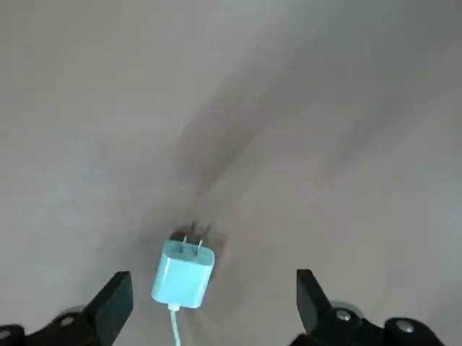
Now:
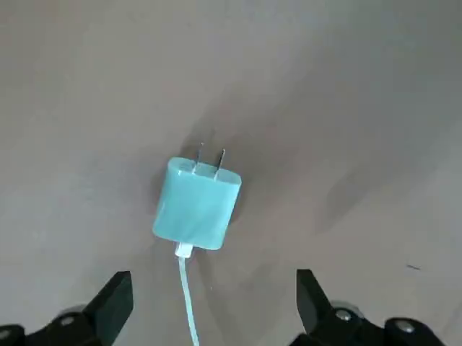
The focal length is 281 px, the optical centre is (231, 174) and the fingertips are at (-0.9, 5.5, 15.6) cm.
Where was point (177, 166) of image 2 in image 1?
[169, 252]
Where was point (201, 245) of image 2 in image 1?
[185, 305]
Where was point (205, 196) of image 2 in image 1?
[187, 275]
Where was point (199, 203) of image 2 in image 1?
[184, 280]
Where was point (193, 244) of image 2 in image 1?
[179, 305]
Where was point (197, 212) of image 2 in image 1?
[182, 285]
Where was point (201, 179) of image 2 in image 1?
[185, 263]
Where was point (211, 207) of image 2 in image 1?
[191, 283]
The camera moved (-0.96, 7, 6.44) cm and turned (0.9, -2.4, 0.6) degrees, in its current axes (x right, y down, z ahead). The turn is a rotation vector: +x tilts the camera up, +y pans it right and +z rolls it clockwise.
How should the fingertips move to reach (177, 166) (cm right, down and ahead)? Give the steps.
Same point in image 1: (169, 252)
Lens distortion: small
Corrected for the turn = (169, 252) rotated by (-0.9, 2.4, -0.6) degrees = (182, 257)
Parallax in y = 257 - 166 = 91 px
Pixels from centre = 257 - 174 = 83 px
Depth = (focal length · move down - pixels from centre · move ahead) / parallax = (281 · 7 - 83 · 6.44) / 91 = (1967 - 534.52) / 91 = 1432.48 / 91 = 15.7 cm
Right of the camera = (x - centre x) · depth / focal length = (177 - 231) · 15.7 / 281 = -3.0 cm
Down from the camera = (y - centre y) · depth / focal length = (166 - 174) · 15.7 / 281 = -0.4 cm
From the fingertips = (right, down, depth) - fingertips = (-3.0, -0.4, 15.7) - (-0.9, 5.5, 15.6) = (-2.1, -5.9, 0.1) cm
Between the fingers? no
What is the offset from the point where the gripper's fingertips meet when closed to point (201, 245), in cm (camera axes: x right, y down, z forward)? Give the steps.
Same point in image 1: (185, 305)
Lens distortion: small
Corrected for the turn = (185, 305) rotated by (-0.9, 2.4, -0.6) degrees = (198, 310)
Parallax in y = 310 - 245 = 65 px
Pixels from centre = 310 - 174 = 136 px
Depth = (focal length · move down - pixels from centre · move ahead) / parallax = (281 · 7 - 136 · 6.44) / 65 = (1967 - 875.84) / 65 = 1091.16 / 65 = 16.8 cm
Right of the camera = (x - centre x) · depth / focal length = (201 - 231) · 16.8 / 281 = -1.8 cm
Down from the camera = (y - centre y) · depth / focal length = (245 - 174) · 16.8 / 281 = 4.2 cm
From the fingertips = (right, down, depth) - fingertips = (-1.8, 4.2, 16.8) - (-0.9, 5.5, 15.6) = (-0.9, -1.3, 1.2) cm
Between the fingers? maybe
